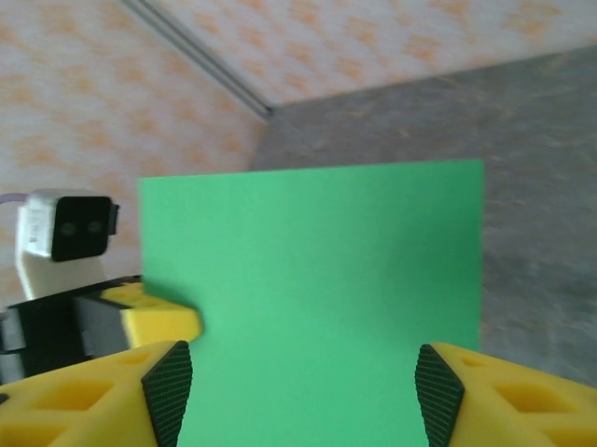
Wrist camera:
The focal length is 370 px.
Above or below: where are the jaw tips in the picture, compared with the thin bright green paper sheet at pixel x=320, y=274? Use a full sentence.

In the picture, the jaw tips are below the thin bright green paper sheet at pixel x=320, y=274.

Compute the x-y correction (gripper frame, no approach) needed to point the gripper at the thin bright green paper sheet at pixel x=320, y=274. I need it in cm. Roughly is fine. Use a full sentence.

The in-plane displacement from the gripper axis to the thin bright green paper sheet at pixel x=320, y=274 amounts to 1 centimeter to the right and 2 centimeters down.

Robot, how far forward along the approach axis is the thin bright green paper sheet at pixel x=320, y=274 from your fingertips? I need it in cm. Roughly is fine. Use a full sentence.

The axial distance from the jaws to the thin bright green paper sheet at pixel x=320, y=274 is 7 centimeters.

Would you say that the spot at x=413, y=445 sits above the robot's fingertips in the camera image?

No.

